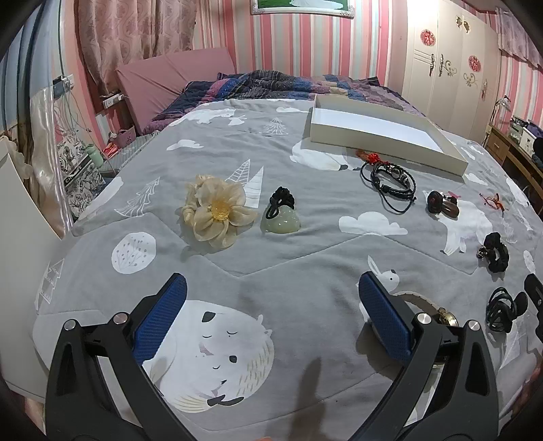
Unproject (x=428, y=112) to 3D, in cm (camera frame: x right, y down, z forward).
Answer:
(192.4, -126.9, 178.8)

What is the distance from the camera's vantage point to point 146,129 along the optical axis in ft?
4.001

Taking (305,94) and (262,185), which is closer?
(262,185)

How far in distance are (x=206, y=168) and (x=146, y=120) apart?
139.9cm

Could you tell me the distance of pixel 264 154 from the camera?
30.8cm

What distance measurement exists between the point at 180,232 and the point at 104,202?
170 millimetres

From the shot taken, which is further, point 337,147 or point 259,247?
point 337,147

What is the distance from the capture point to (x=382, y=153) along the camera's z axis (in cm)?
31.4

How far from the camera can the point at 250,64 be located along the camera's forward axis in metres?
2.408

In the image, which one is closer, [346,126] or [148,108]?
[346,126]

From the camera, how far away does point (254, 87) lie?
62.53 inches

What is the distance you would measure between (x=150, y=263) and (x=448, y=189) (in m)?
0.428

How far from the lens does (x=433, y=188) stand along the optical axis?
252 millimetres

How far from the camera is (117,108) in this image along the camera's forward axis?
1.051 meters

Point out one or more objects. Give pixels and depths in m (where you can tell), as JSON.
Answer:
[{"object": "pink headboard", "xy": [176, 81], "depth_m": 1.452}, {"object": "black scrunchie", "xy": [497, 253]}, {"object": "brown pendant", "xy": [446, 207], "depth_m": 0.214}, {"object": "cream flower scrunchie", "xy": [217, 210], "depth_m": 0.196}, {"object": "black cord", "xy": [286, 199]}, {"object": "grey bedspread", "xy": [288, 251], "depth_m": 0.188}]

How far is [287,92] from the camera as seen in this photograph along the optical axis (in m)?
1.445

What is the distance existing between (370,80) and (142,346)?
3137mm

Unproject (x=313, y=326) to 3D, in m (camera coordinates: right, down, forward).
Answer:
(0.031, 0.081, 0.139)
